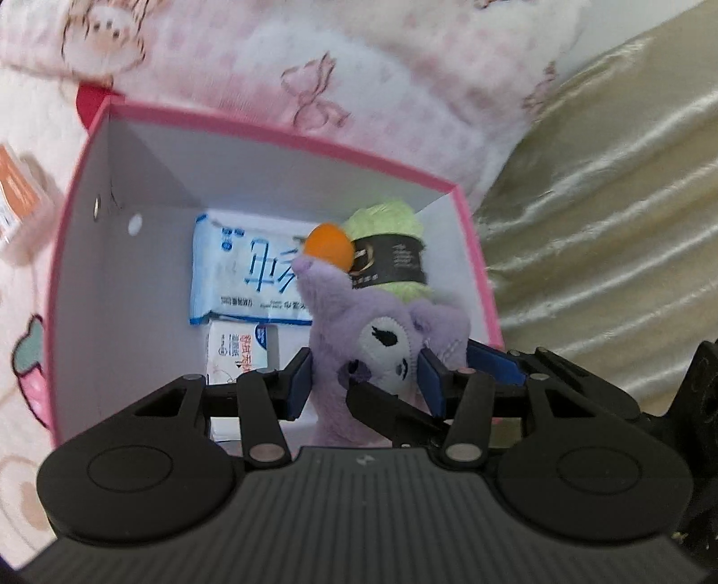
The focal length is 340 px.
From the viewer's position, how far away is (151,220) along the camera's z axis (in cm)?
22.4

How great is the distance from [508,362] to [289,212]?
0.688 feet

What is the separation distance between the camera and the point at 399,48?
24.3 cm

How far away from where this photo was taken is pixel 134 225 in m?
0.21

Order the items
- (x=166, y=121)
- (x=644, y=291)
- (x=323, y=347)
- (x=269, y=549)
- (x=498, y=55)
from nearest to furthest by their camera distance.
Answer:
(x=269, y=549) → (x=323, y=347) → (x=166, y=121) → (x=498, y=55) → (x=644, y=291)

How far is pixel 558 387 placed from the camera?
3.21 inches

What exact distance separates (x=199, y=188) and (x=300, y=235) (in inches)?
4.04

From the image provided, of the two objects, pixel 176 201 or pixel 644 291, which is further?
pixel 644 291

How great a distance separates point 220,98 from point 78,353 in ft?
0.76

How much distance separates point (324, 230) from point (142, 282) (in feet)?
0.48

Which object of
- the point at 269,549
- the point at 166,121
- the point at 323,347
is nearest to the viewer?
the point at 269,549

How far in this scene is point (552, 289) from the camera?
52.5 centimetres

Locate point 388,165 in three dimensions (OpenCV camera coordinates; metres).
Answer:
(0.020, -0.084, 0.245)

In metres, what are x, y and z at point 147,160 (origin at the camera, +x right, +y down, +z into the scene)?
(-0.143, -0.077, 0.180)

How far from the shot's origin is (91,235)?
0.16m

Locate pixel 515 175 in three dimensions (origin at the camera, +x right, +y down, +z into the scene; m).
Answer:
(0.315, -0.208, 0.619)

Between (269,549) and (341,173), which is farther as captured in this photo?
(341,173)

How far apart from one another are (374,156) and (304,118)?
8.6 cm

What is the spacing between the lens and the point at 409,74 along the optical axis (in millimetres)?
263

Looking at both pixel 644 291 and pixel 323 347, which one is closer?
pixel 323 347

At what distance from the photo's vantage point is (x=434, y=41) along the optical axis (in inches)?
9.43

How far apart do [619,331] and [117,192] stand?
0.66m

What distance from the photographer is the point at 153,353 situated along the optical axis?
0.644 ft
